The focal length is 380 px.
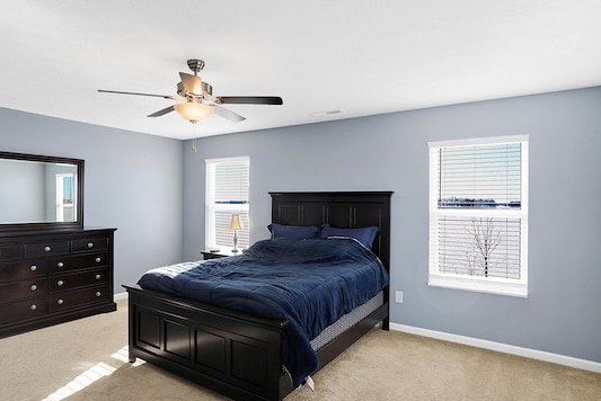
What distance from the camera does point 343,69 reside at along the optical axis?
9.85ft

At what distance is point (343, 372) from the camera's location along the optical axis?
3.20 m

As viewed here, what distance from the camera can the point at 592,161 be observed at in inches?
135

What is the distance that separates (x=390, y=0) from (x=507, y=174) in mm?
2544

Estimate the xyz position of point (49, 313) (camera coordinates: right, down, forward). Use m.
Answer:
(-2.80, 1.26, 4.06)

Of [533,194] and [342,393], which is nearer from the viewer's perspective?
[342,393]

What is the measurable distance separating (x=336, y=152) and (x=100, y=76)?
2755mm

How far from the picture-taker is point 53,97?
12.0 feet

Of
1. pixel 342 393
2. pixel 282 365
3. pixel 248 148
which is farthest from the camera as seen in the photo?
pixel 248 148

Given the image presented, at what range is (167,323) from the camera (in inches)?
118

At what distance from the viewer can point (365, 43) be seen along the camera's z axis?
2.52 metres

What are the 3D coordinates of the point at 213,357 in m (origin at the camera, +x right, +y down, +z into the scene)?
(-0.63, 1.14, 2.71)

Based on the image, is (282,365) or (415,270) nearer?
(282,365)

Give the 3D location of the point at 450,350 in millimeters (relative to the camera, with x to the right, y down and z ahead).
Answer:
(1439, 1454, 3745)

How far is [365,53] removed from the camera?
269 cm

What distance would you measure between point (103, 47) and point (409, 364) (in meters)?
3.49

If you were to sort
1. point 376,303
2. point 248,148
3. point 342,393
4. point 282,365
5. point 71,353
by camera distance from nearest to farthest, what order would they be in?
point 282,365 → point 342,393 → point 71,353 → point 376,303 → point 248,148

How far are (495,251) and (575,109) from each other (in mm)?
1457

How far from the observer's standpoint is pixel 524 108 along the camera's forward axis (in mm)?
3709

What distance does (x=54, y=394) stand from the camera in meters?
2.65

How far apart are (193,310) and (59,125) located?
3334 millimetres

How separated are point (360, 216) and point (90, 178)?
3584 mm

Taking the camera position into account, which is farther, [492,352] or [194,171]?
[194,171]
